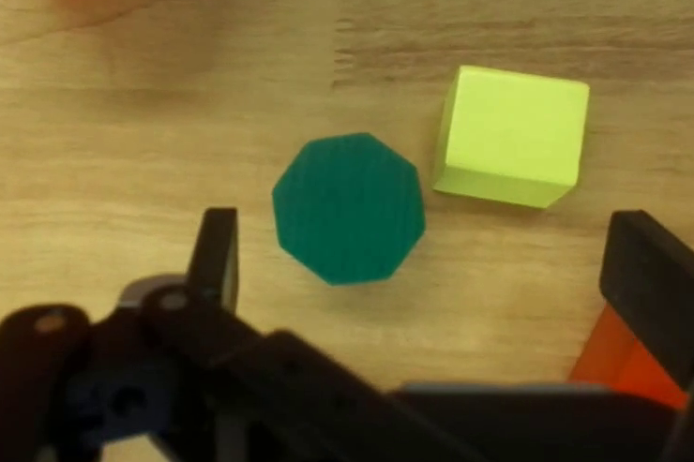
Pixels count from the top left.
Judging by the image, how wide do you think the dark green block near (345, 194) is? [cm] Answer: 3.6 cm
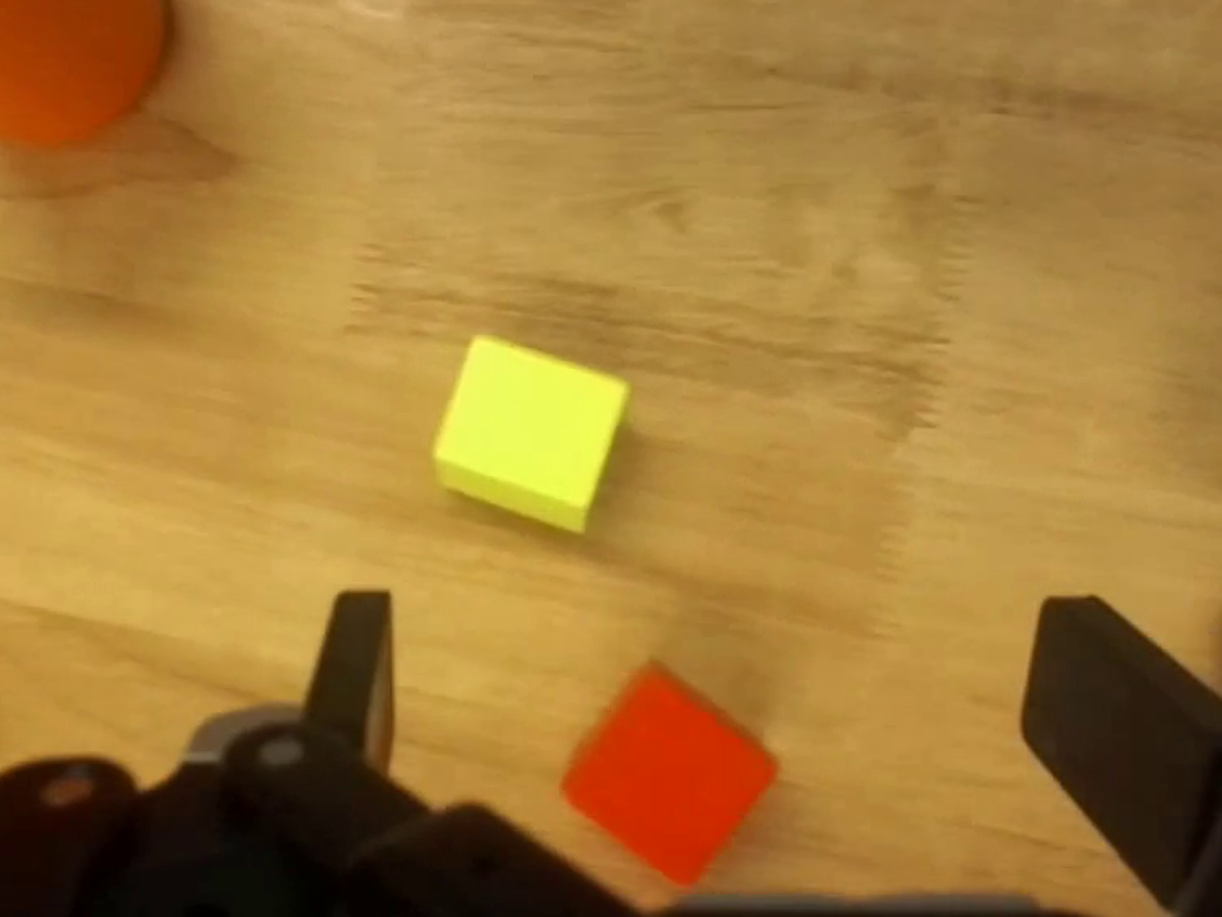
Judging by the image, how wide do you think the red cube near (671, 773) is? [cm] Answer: 3.4 cm
